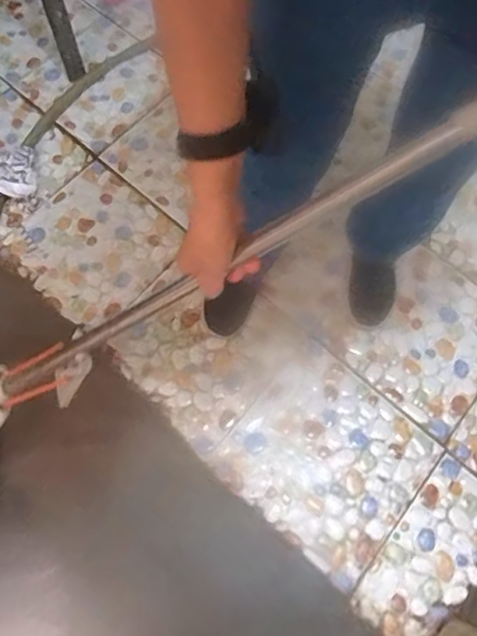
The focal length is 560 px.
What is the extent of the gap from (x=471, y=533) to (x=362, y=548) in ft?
0.581

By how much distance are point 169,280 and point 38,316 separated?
265mm

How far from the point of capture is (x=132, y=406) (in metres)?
1.042

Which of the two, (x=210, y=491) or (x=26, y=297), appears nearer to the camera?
(x=210, y=491)

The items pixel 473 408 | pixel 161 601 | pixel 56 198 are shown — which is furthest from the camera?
pixel 56 198

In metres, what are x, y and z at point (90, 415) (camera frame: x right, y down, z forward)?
(-0.261, 0.164, 1.033)

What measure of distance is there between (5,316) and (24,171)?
0.311 metres

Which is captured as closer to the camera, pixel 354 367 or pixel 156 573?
pixel 156 573

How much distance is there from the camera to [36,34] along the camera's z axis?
1281 mm

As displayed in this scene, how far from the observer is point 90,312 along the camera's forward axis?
108.9 cm

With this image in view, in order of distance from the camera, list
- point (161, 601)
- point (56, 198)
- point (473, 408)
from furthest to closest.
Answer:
1. point (56, 198)
2. point (473, 408)
3. point (161, 601)

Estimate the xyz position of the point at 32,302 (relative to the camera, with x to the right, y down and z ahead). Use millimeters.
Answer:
(-408, -35, 1117)

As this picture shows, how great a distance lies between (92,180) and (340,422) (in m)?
0.703

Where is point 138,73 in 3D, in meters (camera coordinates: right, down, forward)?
(-0.241, -0.583, 1.260)

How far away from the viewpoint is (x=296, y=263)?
1094 mm

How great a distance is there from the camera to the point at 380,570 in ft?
3.214

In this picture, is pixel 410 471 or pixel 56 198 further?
pixel 56 198

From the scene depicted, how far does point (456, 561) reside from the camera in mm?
977

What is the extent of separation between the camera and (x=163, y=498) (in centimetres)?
100.3

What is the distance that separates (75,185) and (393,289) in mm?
696

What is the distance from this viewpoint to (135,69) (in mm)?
1261

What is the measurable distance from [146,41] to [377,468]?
1.066 m

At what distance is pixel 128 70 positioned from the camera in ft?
4.141
